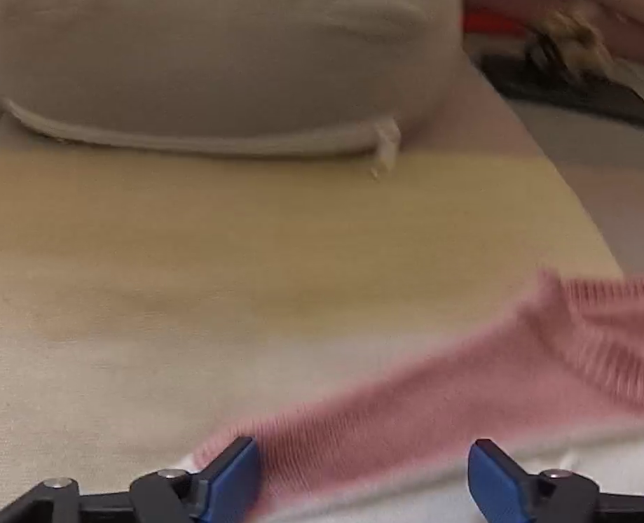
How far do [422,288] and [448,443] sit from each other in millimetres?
72

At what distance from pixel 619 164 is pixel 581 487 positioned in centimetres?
30.2

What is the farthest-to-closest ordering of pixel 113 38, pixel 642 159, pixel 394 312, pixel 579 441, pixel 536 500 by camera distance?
pixel 642 159 → pixel 113 38 → pixel 394 312 → pixel 579 441 → pixel 536 500

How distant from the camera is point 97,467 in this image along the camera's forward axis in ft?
0.469

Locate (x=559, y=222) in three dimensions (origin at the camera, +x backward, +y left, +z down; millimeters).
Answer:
(-258, -125, -23)

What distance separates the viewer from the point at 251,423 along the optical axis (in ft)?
0.518

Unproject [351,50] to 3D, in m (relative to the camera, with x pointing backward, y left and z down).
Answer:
(-0.243, -0.013, -0.105)

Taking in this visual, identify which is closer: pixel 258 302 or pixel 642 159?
pixel 258 302

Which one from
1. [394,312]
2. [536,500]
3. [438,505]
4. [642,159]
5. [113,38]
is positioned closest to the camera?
[536,500]

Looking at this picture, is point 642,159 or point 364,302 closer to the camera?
point 364,302

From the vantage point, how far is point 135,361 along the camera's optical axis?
172mm

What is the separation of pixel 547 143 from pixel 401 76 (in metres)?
0.123

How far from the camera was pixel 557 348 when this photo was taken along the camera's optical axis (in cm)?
19.1

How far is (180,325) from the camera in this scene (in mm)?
185

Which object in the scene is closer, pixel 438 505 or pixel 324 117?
pixel 438 505

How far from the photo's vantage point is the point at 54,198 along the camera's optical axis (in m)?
0.226

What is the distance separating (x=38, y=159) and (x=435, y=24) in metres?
0.222

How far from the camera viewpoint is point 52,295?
187 mm

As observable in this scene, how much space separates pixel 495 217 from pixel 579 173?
9.4cm

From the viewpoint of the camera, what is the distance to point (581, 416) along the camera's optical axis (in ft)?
0.565

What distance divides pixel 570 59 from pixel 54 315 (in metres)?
0.388

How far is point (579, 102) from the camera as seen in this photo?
365 millimetres

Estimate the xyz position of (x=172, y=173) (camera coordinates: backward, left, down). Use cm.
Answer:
(-24.6, 7.3, -4.4)
